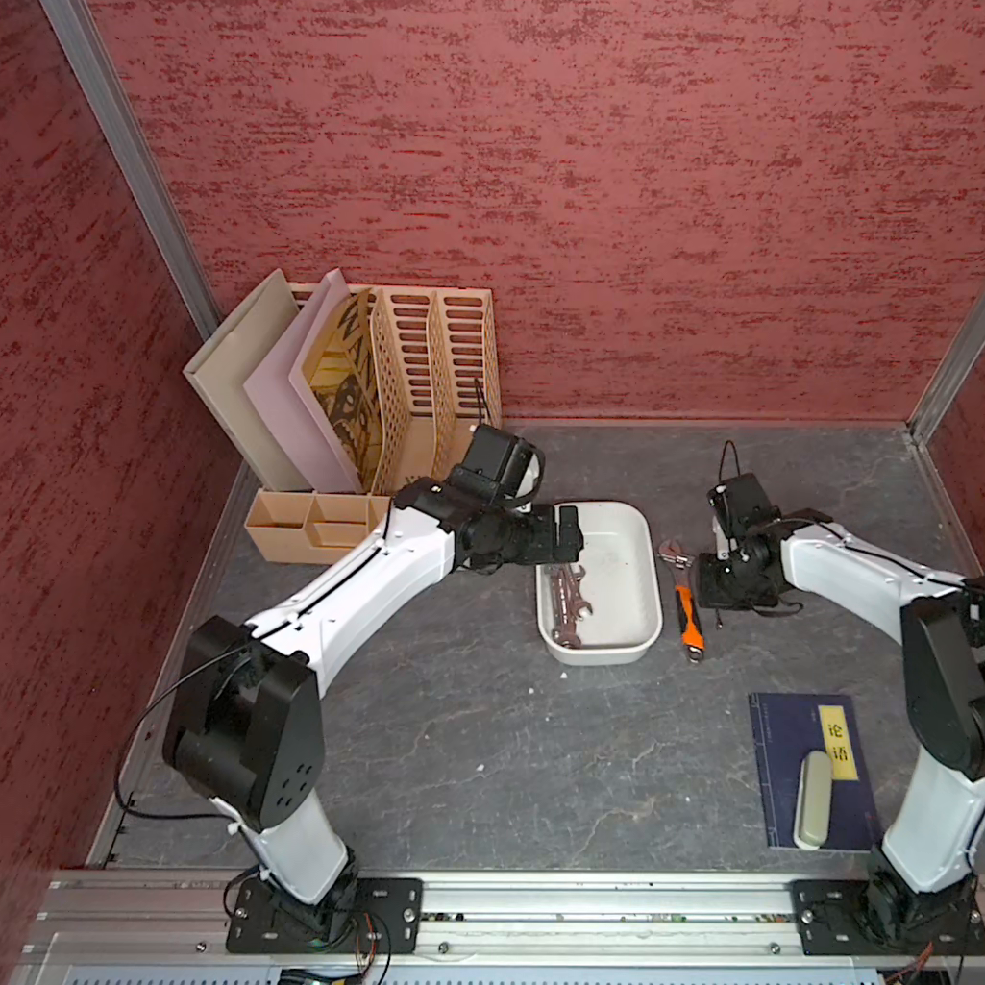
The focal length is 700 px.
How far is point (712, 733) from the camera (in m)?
0.892
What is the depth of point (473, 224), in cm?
97.3
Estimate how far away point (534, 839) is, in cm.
80.9
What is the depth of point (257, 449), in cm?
96.0
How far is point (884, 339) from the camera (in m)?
1.132
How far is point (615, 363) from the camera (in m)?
1.172
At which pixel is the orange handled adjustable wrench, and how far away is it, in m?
(693, 640), 0.961 m
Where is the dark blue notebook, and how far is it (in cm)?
(788, 728), 88.8 cm
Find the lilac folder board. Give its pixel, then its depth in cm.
(275, 396), 90.9 cm
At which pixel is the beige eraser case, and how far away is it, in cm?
(814, 817), 79.6 cm
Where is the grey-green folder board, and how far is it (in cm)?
(220, 375), 89.0 cm
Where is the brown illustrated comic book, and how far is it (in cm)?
(349, 369), 101.1 cm
